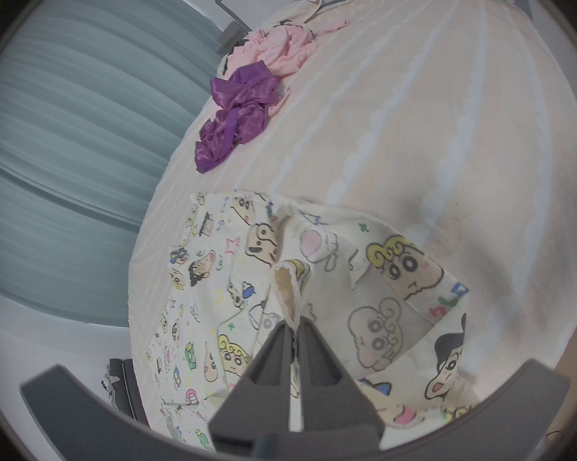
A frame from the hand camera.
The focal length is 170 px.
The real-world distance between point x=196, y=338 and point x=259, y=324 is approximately fourteen centimetres.
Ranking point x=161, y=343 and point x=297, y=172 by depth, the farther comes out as point x=161, y=343.
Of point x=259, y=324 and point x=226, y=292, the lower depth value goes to point x=259, y=324.
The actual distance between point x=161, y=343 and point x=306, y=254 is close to forty-three centimetres.
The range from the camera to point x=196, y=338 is twenty-one centimetres.
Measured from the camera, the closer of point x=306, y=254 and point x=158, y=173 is point x=306, y=254.
